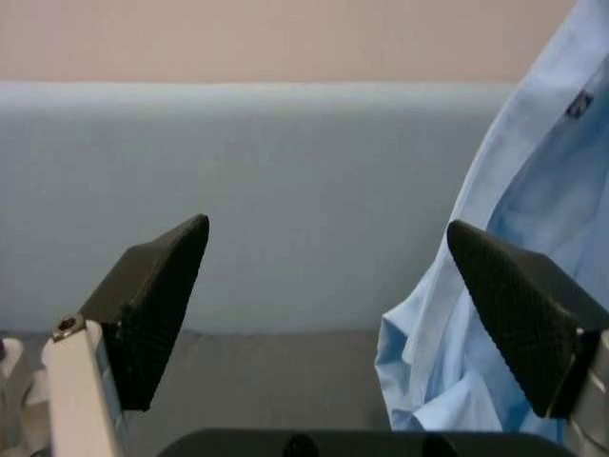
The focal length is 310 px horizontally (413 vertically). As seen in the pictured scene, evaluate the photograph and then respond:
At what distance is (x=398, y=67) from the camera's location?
64.6 centimetres

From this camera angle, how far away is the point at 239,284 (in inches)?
24.05

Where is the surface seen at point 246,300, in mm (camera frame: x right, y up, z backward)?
(-108, -103, -618)

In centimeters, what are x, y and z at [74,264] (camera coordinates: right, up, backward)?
(-43.4, -4.7, -58.9)

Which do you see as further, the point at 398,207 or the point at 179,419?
the point at 398,207

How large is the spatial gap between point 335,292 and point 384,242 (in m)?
0.124

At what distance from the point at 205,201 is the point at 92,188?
201 millimetres

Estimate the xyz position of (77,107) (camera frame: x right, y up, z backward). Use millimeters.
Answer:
(-386, 162, -530)

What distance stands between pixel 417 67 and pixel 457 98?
12.2 cm

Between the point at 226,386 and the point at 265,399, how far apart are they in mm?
69

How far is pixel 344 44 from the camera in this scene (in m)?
0.629

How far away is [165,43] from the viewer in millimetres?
611

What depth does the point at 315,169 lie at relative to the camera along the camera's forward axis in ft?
1.866

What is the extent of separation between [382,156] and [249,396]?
0.384 m

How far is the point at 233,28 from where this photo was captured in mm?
610

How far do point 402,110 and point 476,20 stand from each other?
24.9 centimetres

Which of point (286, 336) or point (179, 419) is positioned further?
point (286, 336)

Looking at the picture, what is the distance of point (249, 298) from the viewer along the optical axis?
2.026 feet

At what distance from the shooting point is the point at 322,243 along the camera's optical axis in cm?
60.1

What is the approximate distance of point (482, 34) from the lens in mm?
635
